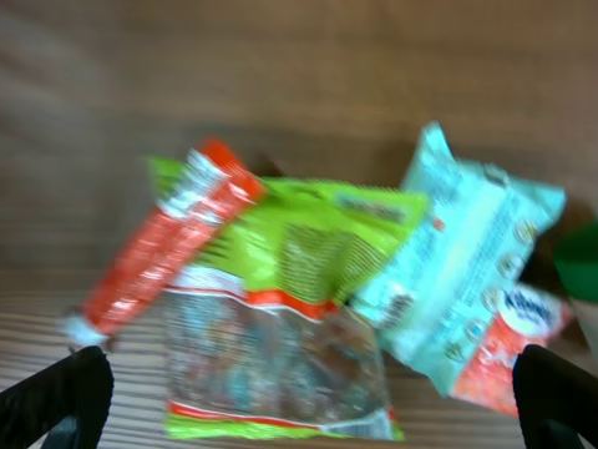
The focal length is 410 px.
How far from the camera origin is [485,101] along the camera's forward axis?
23.9 cm

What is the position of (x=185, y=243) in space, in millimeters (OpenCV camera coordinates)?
(-59, 10, 214)

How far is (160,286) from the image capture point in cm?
22.4

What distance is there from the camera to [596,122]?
23.8 cm

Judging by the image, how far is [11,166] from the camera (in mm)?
245

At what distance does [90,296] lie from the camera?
9.11 inches

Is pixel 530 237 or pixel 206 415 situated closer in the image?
pixel 530 237

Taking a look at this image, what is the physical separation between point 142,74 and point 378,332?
0.671ft

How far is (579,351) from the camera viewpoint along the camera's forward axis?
248 mm

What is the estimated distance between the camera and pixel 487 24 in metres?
0.24

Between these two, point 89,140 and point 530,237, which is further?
point 89,140

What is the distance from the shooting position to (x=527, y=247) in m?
0.20

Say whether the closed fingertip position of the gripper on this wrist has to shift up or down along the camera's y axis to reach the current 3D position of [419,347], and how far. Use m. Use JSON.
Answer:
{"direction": "down", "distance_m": 0.034}

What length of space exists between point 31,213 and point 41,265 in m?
0.03

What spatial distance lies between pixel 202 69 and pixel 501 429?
29.2 centimetres

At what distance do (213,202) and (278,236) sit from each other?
0.04 metres

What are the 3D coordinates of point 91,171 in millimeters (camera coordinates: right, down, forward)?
(-123, -32, 245)

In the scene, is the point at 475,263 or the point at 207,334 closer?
the point at 475,263

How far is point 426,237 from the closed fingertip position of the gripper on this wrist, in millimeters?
139

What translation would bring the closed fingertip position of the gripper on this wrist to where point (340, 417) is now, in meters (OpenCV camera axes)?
(0.020, 0.069, 0.119)

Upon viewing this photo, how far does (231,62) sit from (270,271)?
12.6 cm

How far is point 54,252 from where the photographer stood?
0.815ft

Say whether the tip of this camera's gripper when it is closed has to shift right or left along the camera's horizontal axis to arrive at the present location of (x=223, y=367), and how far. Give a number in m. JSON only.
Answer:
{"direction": "left", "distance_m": 0.044}

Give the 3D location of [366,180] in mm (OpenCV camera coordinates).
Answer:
(41, -27, 243)

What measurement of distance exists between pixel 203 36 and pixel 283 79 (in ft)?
0.17
